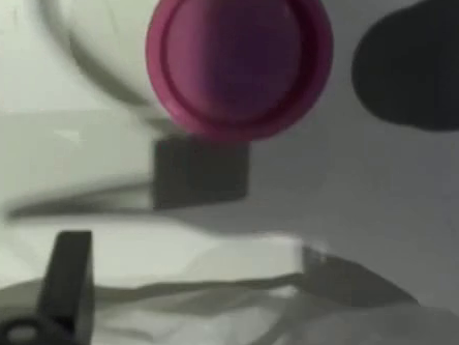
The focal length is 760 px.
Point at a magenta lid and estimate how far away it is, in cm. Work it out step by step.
Location: (238, 47)
Edges: (146, 49), (332, 49)
Size in the image = 332 - 146 = 186 px
True size ≈ 5.0 cm
Depth = focal length · true size / size in the image = 760 · 5.0 / 186 = 20.4 cm
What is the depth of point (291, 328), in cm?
23.9
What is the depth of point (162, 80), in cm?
20.8
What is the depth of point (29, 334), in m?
0.114
